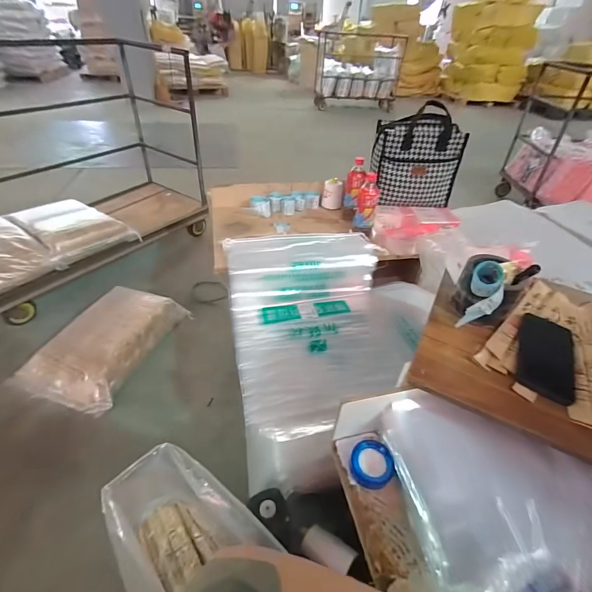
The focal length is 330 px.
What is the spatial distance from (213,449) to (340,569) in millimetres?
563

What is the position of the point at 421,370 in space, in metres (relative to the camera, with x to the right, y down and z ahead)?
(0.191, 0.114, 0.506)

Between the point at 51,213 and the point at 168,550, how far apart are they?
63.25 inches

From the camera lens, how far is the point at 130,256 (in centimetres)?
169.2

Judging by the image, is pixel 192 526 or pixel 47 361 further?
pixel 47 361

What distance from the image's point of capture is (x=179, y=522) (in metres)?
0.603

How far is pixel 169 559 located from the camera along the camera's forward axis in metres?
0.558

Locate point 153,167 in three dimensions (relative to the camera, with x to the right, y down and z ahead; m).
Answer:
(-0.932, -0.839, 2.165)

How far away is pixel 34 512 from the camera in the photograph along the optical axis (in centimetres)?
82.6

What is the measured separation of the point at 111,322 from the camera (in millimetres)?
1217

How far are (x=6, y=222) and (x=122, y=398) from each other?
0.990 m

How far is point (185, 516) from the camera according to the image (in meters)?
0.622

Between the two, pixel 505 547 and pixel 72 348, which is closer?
pixel 505 547

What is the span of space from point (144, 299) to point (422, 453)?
119.6cm

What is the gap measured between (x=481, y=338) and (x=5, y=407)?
4.351ft

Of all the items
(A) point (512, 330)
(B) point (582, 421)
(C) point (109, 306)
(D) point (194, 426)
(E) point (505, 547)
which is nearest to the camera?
(E) point (505, 547)

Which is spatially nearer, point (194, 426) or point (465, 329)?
point (465, 329)

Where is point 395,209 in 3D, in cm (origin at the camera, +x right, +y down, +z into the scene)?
(34.0, -29.4, 113.1)

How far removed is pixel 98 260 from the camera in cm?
149.6

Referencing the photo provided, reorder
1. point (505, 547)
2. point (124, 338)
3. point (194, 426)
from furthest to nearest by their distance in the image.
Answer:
point (124, 338) > point (194, 426) > point (505, 547)

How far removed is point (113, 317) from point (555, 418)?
1306 mm

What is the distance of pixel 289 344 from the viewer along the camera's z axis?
0.887 m

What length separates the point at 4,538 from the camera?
30.96 inches
